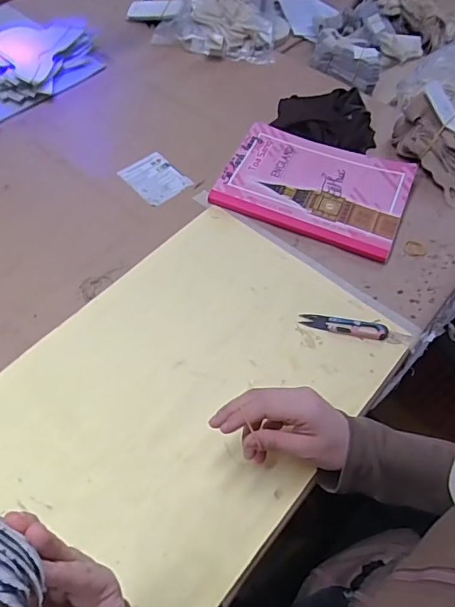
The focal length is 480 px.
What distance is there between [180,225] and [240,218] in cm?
8.1

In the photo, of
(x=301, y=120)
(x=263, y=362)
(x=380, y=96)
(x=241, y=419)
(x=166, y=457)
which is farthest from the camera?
(x=380, y=96)

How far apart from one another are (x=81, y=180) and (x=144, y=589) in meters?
0.52

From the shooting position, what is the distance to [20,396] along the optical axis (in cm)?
49.1

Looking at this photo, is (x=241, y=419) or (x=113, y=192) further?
(x=113, y=192)

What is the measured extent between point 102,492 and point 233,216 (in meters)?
0.38

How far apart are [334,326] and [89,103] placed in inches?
21.73

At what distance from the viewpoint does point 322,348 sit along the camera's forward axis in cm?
54.7

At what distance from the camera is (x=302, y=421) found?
41.8 cm

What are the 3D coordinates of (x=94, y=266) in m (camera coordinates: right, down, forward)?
(-0.165, -0.046, 0.597)

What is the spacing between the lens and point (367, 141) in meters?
0.74

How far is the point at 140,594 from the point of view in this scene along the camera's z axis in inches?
16.07

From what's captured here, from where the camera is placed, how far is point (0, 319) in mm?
550

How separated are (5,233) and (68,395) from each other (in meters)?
0.26

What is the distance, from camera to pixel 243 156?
687 millimetres

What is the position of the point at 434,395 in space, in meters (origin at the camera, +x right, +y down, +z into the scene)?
(0.490, 0.218, 1.144)

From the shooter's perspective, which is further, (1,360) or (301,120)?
(301,120)

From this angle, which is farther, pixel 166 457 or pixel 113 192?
pixel 113 192

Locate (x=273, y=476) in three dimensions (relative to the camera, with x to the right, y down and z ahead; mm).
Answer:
(44, 167, 466)

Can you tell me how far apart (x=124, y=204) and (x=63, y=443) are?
1.087 feet

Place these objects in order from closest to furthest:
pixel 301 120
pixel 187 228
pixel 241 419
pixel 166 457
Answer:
pixel 241 419, pixel 166 457, pixel 187 228, pixel 301 120

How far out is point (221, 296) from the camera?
1.899 feet

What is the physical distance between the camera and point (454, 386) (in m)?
1.08
